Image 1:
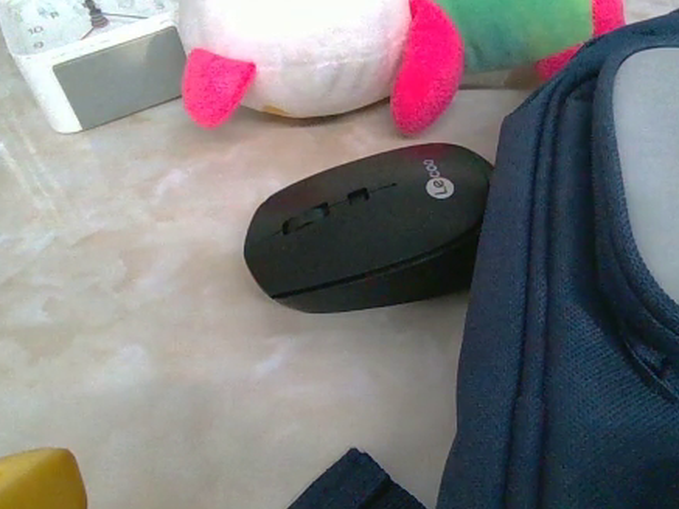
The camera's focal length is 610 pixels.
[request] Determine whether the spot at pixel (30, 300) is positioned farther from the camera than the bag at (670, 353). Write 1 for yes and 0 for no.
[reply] 1
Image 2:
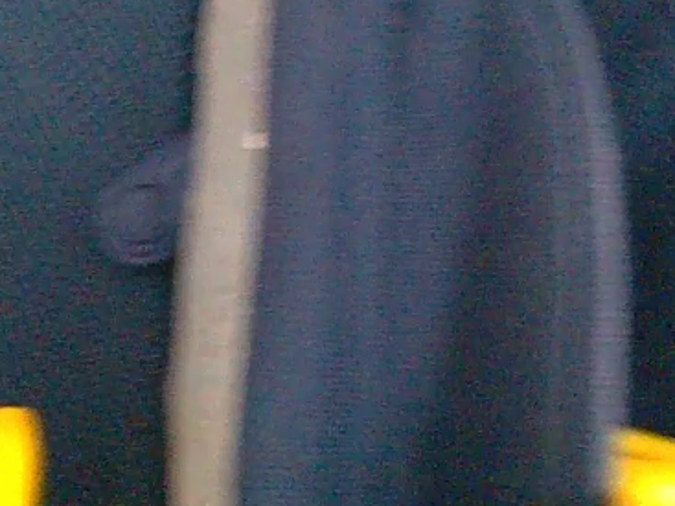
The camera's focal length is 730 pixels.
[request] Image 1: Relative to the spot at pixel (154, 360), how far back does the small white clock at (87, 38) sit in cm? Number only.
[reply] 7.4
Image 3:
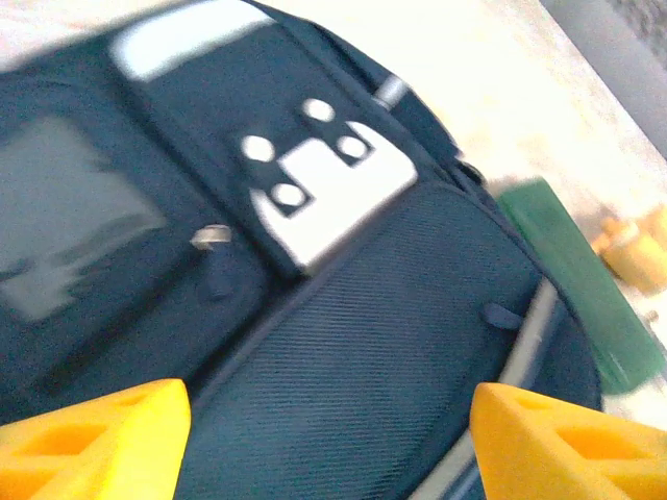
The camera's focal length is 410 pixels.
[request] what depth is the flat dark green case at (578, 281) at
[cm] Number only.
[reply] 35.6
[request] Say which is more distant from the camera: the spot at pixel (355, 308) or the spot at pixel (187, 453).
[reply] spot at pixel (355, 308)
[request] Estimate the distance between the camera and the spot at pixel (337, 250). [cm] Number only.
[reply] 23.4
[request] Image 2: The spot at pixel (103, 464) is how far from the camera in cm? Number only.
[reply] 9.6
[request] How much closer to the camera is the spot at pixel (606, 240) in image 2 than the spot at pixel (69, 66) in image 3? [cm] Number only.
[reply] 15.1
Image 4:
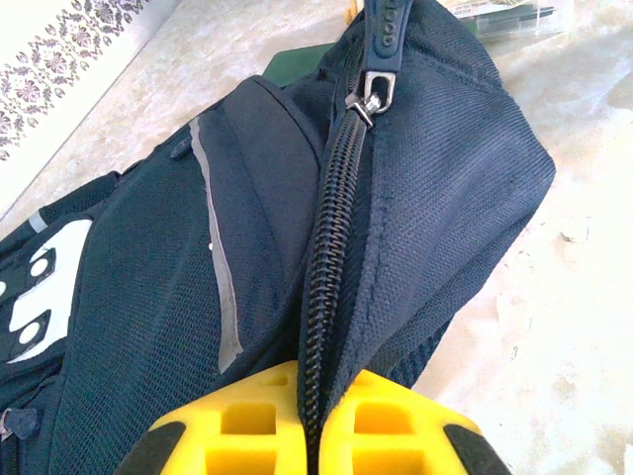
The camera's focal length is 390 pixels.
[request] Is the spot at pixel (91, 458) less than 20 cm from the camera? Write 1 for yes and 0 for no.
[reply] 1
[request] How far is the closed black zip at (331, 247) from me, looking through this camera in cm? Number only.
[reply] 8.3
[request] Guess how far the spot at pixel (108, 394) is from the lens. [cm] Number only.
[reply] 15.0
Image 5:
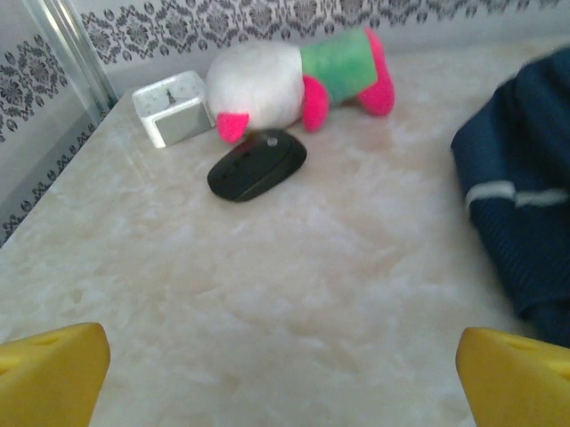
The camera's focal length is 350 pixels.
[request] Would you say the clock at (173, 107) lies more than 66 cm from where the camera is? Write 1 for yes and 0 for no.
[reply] 0
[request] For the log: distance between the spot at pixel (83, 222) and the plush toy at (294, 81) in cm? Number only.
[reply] 24.3
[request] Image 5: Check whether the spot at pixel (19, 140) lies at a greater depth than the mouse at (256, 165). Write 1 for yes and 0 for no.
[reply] 1
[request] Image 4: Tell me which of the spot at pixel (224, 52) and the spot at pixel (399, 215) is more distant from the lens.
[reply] spot at pixel (224, 52)
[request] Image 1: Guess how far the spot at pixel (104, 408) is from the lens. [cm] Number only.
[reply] 18.9
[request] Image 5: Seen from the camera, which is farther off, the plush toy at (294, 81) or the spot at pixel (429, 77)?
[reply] spot at pixel (429, 77)
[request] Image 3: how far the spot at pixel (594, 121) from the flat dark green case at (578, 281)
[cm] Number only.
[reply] 28.7
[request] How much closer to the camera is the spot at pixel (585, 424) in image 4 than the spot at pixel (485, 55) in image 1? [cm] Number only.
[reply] 9.1
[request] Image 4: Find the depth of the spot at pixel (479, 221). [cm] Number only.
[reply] 11.0
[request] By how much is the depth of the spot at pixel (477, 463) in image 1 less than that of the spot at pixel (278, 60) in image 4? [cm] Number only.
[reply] 27.5
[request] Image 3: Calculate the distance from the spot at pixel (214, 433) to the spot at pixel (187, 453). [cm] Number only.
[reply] 1.3
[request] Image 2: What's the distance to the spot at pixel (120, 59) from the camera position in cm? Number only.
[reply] 10.2
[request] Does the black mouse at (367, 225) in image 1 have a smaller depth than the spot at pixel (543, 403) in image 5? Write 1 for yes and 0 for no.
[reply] 0
